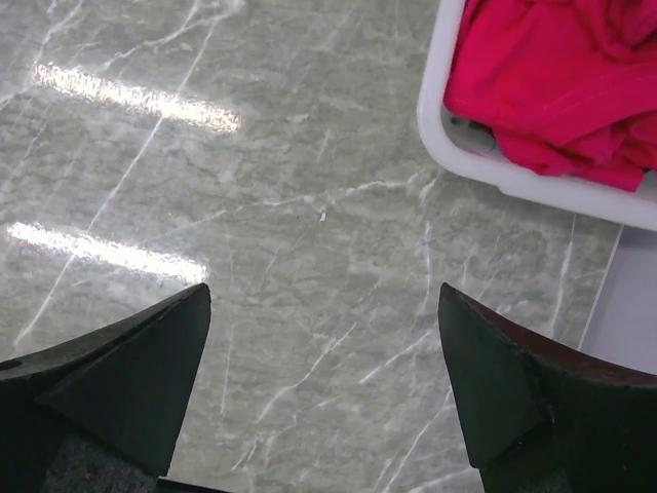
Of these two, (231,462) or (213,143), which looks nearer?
(213,143)

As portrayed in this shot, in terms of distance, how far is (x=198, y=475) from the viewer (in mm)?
383

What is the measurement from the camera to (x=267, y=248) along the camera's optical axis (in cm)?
35.0

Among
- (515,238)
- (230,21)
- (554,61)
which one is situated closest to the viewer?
(554,61)

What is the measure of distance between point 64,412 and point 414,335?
0.323 metres

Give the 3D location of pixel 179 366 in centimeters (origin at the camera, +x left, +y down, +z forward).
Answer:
(4.7, 3.6, 12.0)

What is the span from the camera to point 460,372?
121 mm

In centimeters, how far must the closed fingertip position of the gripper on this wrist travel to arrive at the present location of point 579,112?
18.8

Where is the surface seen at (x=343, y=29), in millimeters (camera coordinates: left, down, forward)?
(-5, -174, 324)

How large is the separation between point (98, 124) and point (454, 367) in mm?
338

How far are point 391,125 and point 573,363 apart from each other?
0.287 meters

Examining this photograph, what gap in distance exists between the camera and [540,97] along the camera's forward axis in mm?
236

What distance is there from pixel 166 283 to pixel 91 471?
29.0 cm

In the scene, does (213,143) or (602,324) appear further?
(602,324)

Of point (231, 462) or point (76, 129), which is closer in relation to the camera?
point (76, 129)

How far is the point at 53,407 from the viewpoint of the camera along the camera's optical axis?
68 mm

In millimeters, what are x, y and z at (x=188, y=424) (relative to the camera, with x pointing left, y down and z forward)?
(138, 168, 374)

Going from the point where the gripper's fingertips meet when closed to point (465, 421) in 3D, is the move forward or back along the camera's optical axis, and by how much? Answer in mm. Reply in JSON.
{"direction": "back", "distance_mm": 32}

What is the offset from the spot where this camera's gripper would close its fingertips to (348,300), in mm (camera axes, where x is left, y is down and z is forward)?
(-16, 31, 210)

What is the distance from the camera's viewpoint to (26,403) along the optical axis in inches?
2.45

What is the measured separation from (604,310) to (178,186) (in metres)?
0.401

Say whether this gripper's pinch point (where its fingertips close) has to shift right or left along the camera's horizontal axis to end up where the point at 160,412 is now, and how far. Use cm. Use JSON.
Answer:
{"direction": "left", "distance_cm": 4.2}

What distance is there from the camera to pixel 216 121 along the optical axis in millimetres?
332

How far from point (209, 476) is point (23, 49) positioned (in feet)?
1.324

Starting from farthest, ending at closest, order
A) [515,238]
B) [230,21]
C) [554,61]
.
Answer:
[515,238] → [230,21] → [554,61]

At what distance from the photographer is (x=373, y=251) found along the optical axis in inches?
13.91

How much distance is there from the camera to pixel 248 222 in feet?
1.134
